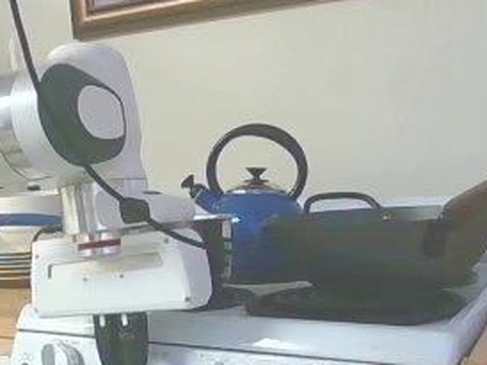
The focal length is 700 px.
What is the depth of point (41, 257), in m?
0.707
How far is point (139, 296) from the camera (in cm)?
65.0
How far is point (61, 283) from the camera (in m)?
0.697
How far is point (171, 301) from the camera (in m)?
0.633
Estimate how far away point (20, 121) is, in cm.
55.4
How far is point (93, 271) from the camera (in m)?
0.677
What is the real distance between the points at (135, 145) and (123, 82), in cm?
5.9
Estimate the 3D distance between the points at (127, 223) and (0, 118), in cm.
14.0
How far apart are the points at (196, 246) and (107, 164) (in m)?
0.110
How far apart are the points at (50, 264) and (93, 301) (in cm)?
6.6
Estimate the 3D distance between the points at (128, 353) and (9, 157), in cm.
21.5
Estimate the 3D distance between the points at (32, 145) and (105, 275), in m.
0.157
